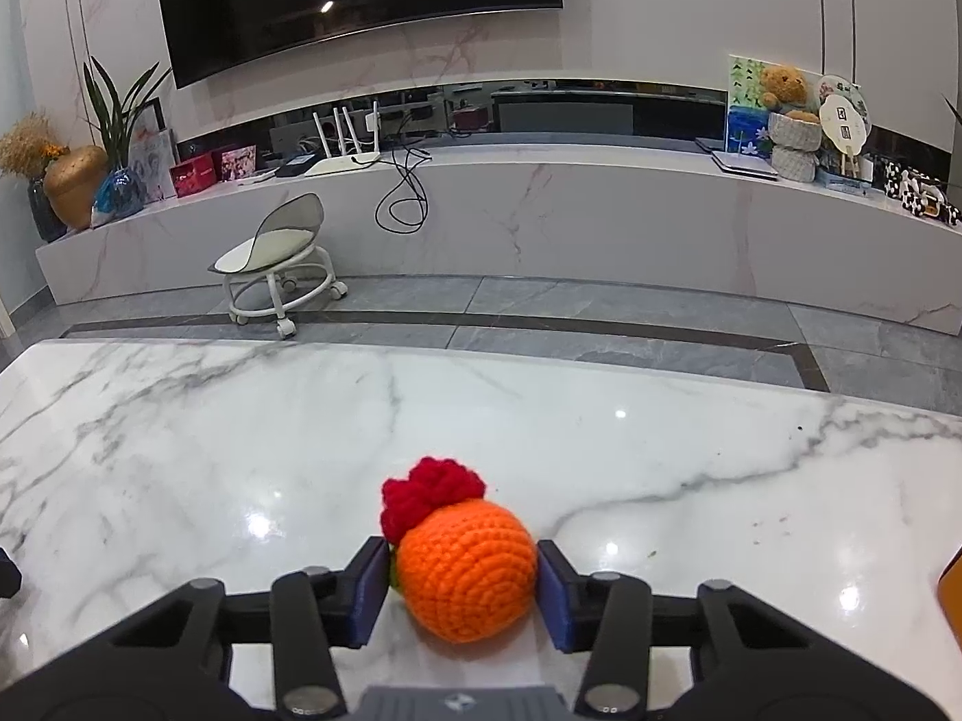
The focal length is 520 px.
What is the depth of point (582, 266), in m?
1.214
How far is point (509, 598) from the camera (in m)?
0.121
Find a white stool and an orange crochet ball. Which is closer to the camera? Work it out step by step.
White stool: pixel (283, 248), depth: about 113.4 cm
Orange crochet ball: pixel (465, 563), depth: about 11.8 cm
Comparison: 11.8 < 113.4
Closer to the camera: orange crochet ball
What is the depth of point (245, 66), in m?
1.244
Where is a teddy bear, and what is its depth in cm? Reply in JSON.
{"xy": [782, 81], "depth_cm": 86.1}
